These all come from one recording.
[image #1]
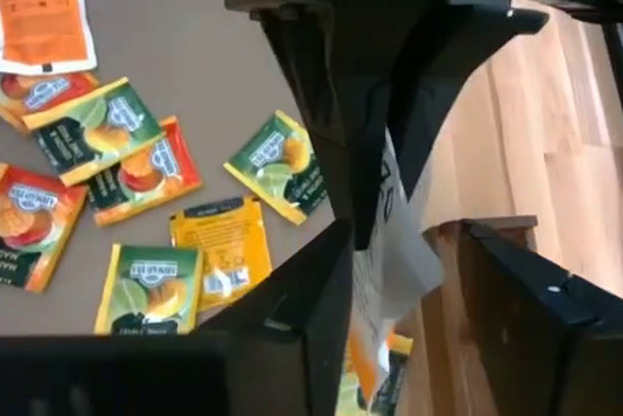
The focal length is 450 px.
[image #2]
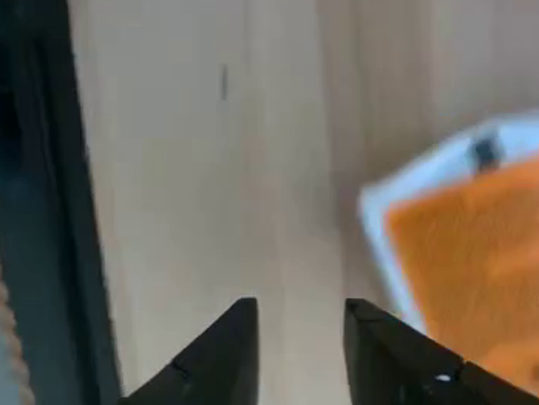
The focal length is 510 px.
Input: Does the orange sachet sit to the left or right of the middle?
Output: right
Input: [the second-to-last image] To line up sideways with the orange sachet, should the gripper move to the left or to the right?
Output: left
